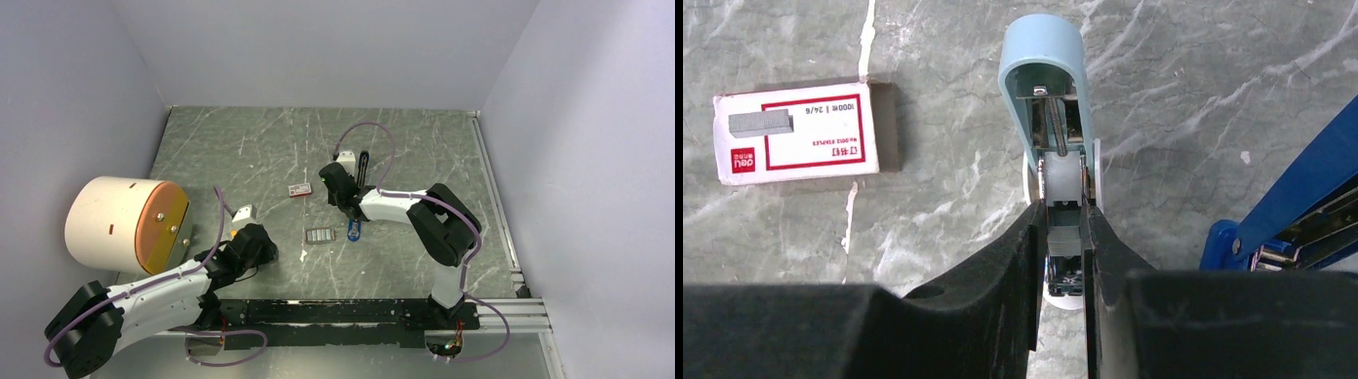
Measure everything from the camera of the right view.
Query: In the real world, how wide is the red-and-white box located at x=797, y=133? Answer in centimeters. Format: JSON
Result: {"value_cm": 3.6}
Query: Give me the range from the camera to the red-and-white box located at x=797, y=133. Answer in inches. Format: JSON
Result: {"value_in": 6.6}
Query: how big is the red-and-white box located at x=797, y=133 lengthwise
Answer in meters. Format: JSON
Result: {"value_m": 0.072}
